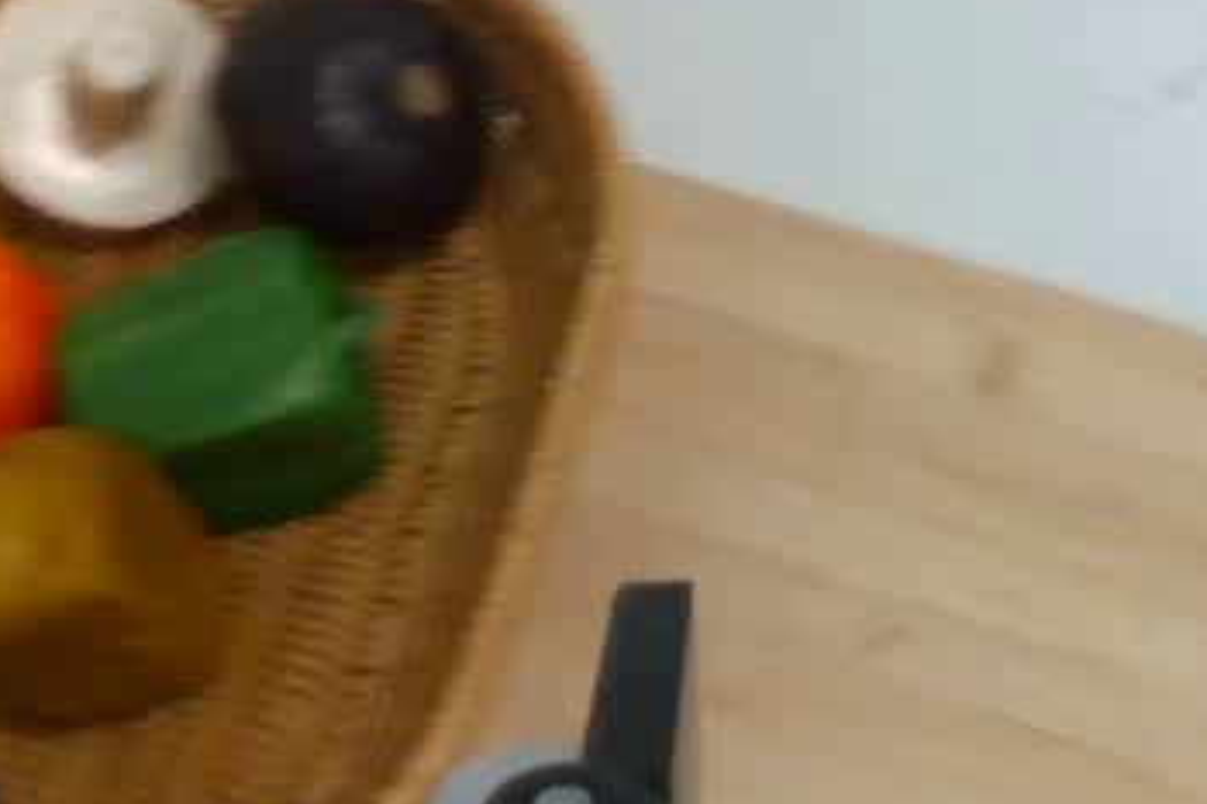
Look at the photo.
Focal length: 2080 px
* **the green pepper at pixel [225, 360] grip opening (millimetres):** 68
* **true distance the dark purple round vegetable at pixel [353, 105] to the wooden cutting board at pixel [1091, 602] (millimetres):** 248
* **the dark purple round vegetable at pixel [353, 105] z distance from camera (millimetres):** 580
